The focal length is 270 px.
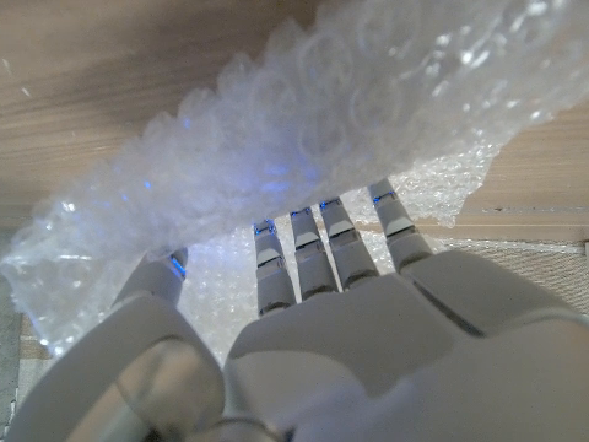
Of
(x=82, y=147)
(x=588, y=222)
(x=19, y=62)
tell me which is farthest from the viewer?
(x=588, y=222)

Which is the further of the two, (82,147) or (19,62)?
(82,147)

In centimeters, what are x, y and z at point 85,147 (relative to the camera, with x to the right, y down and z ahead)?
(-12.2, -3.9, 15.8)

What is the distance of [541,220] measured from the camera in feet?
1.05

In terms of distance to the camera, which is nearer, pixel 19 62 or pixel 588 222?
pixel 19 62

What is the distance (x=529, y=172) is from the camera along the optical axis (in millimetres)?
173

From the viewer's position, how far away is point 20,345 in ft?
2.47

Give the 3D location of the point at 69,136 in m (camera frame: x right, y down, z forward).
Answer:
(-0.119, -0.041, 0.143)

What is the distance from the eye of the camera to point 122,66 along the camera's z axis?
3.60 inches

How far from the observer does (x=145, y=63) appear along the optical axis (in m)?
0.09

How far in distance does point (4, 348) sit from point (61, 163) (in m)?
0.92

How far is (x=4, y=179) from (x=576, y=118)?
0.38 m

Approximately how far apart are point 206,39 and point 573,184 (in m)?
0.25

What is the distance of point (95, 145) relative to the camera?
0.505ft

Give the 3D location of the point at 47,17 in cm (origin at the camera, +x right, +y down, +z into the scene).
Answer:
(-6.8, -5.1, 7.5)

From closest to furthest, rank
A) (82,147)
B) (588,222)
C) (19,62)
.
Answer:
(19,62) → (82,147) → (588,222)

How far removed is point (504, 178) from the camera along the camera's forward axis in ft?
0.61

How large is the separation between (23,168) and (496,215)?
43.0 cm

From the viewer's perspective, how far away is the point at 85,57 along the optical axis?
0.09 m

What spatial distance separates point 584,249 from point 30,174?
765 millimetres

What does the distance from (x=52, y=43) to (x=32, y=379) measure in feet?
3.36

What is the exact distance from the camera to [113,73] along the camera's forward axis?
0.310ft
